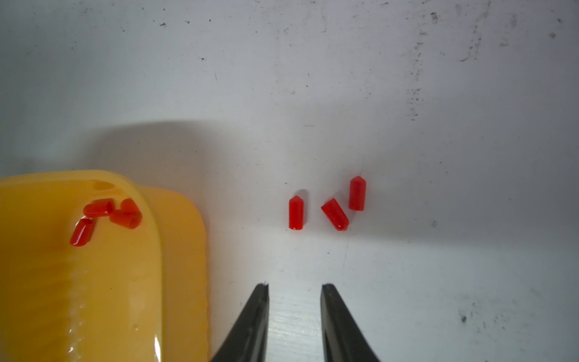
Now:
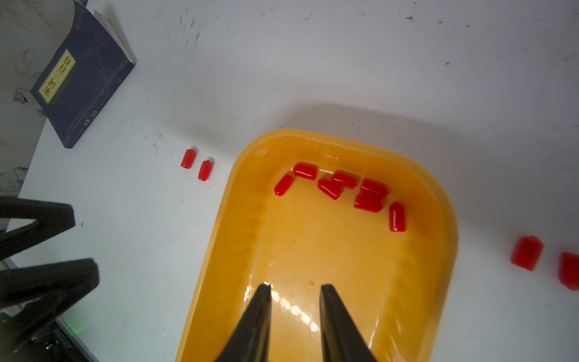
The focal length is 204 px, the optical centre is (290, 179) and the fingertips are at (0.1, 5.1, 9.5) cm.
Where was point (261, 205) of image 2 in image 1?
[64, 263]
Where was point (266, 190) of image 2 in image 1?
[64, 245]
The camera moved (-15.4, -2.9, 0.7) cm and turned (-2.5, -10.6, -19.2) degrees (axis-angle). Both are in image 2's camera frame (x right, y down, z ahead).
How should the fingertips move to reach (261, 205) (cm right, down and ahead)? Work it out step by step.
Same point in image 1: (64, 263)
Lens distortion: small
With the camera's turn undone = (64, 263) rotated by (2.5, 10.6, 19.2) degrees = (125, 181)
Disparity in x = 125 - 261 = -136 px
Pixels from centre = 125 - 290 = -165 px
Depth = (focal length * move right - pixels from centre * move ahead) / disparity = (204 * (-15.4) - (-165) * 0.7) / (-136) = (-3141.6 - (-115.5)) / (-136) = -3026.1 / (-136) = 22.3 cm
Right of the camera: about -3.1 cm
Down from the camera: about 2.6 cm
Offset = (right, down, depth) - fingertips = (-3.1, 2.6, 22.3) - (0.1, 5.1, 9.5) = (-3.2, -2.5, 12.8) cm
Between the fingers? no
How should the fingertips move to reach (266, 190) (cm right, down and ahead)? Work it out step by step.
Same point in image 1: (64, 245)
Lens distortion: small
With the camera's turn undone = (64, 245) rotated by (2.5, 10.6, 19.2) degrees = (129, 167)
Disparity in x = 129 - 266 = -137 px
Pixels from centre = 129 - 290 = -161 px
Depth = (focal length * move right - pixels from centre * move ahead) / disparity = (204 * (-15.4) - (-161) * 0.7) / (-137) = (-3141.6 - (-112.7)) / (-137) = -3028.9 / (-137) = 22.1 cm
Right of the camera = (x - centre x) * depth / focal length = (266 - 290) * 22.1 / 204 = -2.6 cm
Down from the camera = (y - centre y) * depth / focal length = (190 - 179) * 22.1 / 204 = 1.2 cm
Offset = (right, down, depth) - fingertips = (-2.6, 1.2, 22.1) - (0.1, 5.1, 9.5) = (-2.7, -3.9, 12.6) cm
Between the fingers? no
